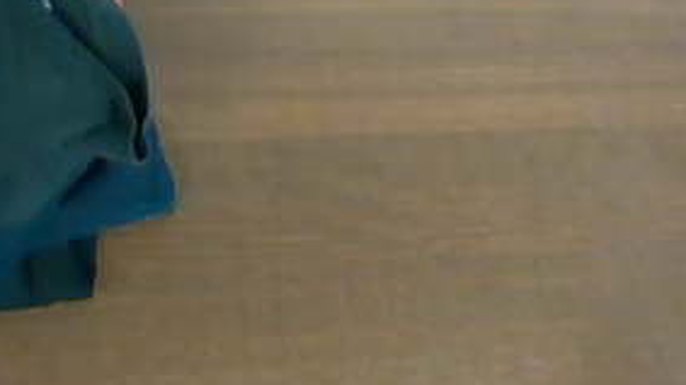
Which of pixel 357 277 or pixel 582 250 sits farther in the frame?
pixel 582 250

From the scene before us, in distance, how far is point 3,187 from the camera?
44.4 cm

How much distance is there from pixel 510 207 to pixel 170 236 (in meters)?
0.259

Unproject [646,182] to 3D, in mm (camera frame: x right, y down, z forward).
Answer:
(240, -7, 655)

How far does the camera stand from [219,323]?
1.732ft

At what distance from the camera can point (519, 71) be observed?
2.231 feet

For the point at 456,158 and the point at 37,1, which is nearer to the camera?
the point at 37,1

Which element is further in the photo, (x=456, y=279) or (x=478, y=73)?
(x=478, y=73)

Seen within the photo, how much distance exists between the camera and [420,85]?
651 millimetres

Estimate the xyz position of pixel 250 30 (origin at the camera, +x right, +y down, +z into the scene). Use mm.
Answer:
(-76, -131, 642)

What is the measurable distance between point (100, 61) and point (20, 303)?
0.167 meters

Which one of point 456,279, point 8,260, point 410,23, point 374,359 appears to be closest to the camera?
point 8,260

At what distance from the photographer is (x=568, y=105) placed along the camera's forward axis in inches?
26.56

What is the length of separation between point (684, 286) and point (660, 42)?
9.07 inches

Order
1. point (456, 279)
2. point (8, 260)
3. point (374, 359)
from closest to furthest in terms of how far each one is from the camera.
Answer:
point (8, 260)
point (374, 359)
point (456, 279)

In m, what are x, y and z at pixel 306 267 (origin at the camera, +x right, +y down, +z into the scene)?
(-0.027, 0.054, 0.560)

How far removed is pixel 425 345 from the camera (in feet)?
1.815

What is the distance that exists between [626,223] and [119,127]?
1.304 feet

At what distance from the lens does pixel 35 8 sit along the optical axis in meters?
0.427

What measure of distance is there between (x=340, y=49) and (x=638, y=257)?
11.14 inches

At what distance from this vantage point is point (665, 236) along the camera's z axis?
0.636 metres

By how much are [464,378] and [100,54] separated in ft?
1.055

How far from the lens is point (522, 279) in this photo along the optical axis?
23.31 inches
